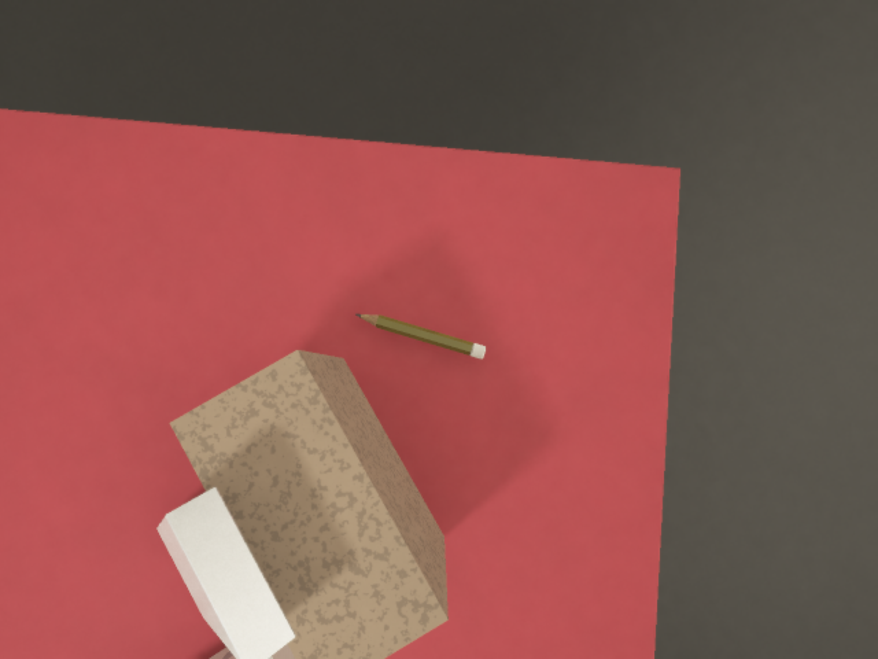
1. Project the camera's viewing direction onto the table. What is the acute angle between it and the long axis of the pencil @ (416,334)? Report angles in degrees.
76
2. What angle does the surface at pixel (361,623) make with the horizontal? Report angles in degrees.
0
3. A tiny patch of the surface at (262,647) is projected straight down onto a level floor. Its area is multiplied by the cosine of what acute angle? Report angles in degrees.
31
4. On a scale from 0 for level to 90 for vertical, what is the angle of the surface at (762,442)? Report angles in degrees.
0
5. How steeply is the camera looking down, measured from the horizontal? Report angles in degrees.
85
